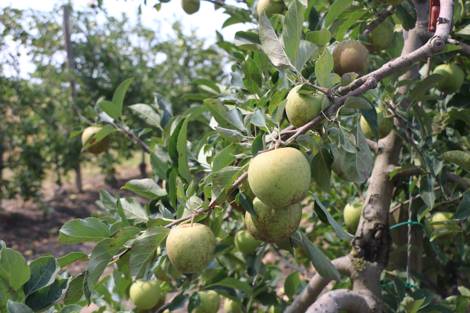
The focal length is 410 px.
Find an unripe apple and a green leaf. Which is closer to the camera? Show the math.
Unripe apple: pixel (279, 177), depth ≈ 48.1 cm
Green leaf: pixel (106, 254), depth ≈ 56.6 cm
Depths: 48.1 < 56.6
Closer: unripe apple
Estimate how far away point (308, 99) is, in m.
0.547
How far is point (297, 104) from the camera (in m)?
0.551
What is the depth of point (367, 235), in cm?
80.3
